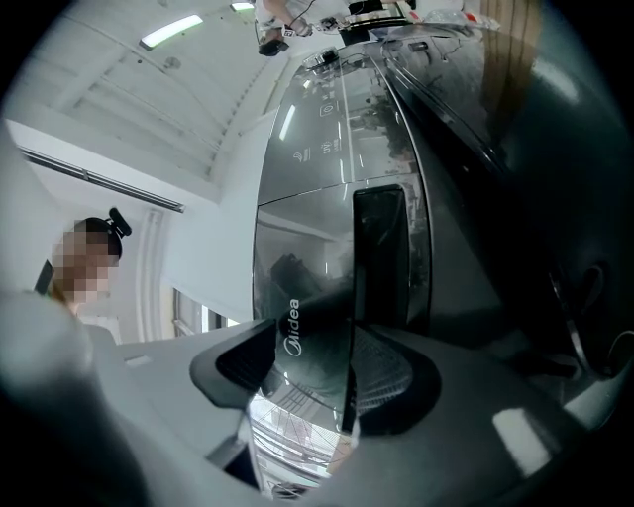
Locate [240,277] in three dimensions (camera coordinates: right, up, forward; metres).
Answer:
(-0.624, -0.254, 1.182)

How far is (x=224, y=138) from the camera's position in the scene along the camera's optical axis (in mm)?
1655

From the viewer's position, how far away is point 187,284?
5.274 feet

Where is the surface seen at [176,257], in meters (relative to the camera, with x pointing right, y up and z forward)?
(-2.180, -0.162, 1.886)

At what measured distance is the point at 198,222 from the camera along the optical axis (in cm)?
167.6

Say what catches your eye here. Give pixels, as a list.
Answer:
- detergent drawer [298,298]

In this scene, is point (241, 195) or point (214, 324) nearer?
point (241, 195)

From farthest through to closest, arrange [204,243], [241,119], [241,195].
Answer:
[241,119]
[204,243]
[241,195]

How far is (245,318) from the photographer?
1.103 m

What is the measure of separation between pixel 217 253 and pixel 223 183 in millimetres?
862

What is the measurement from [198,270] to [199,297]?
1.029 ft

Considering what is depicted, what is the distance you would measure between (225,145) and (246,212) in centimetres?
123.9

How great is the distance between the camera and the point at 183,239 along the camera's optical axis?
1837 mm

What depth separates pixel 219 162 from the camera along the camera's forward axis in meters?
1.542

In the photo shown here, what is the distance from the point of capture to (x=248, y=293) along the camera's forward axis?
1.121m

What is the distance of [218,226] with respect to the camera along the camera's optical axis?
4.701 feet

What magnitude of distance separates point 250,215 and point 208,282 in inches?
34.49

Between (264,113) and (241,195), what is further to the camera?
(264,113)
